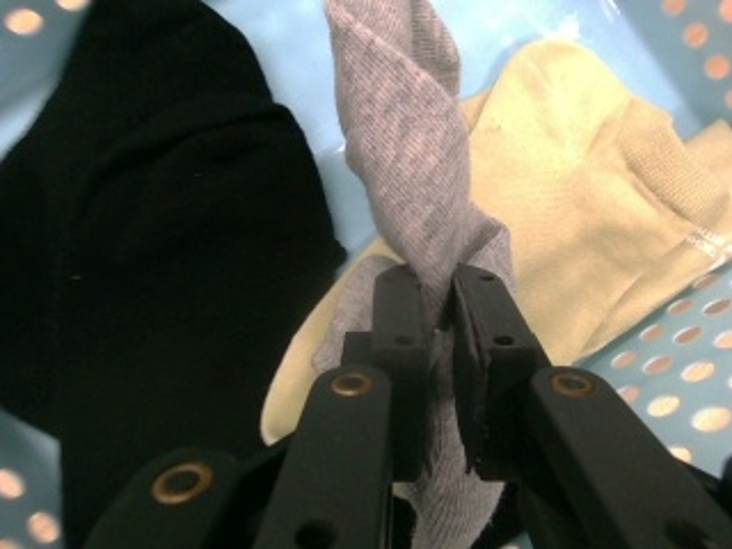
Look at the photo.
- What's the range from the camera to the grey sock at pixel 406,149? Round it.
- Approximately 9 centimetres
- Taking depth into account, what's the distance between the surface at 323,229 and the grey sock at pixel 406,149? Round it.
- Approximately 7 centimetres
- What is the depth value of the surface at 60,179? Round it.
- Approximately 15 centimetres
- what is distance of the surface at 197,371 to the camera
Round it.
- Approximately 15 centimetres
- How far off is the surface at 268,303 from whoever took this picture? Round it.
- Approximately 16 centimetres
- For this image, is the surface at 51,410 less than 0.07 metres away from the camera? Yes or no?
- No
